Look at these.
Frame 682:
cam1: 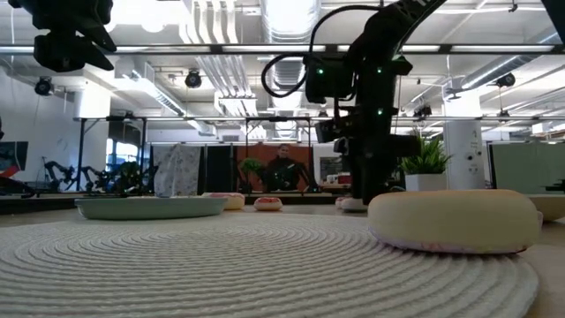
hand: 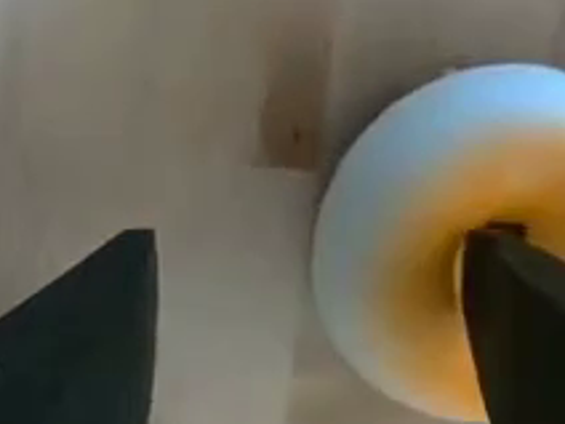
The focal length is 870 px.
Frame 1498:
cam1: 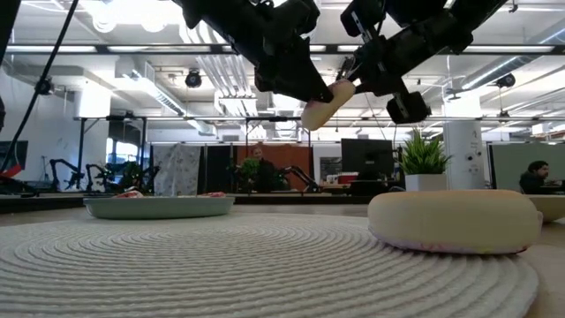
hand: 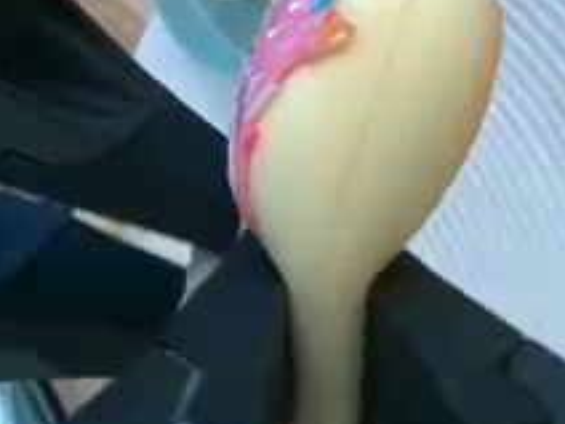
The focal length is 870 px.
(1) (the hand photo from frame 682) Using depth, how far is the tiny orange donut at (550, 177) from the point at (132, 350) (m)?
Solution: 0.056 m
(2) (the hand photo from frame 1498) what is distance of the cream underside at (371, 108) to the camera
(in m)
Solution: 0.091 m
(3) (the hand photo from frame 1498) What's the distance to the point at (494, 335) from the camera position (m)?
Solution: 0.078 m
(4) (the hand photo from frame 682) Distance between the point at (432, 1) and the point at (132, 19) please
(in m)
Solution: 0.041 m
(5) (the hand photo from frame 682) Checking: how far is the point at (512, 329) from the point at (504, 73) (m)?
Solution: 0.033 m
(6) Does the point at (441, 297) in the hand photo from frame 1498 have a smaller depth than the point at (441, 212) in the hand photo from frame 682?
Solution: yes
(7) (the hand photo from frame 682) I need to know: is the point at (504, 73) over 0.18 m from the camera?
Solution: no
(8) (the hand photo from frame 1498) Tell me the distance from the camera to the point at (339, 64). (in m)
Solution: 0.092 m
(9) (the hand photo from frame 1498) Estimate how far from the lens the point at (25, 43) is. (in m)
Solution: 0.146 m
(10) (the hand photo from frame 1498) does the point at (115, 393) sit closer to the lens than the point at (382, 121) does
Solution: yes
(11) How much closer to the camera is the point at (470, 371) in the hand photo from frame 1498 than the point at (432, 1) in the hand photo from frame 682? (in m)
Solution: 0.046 m
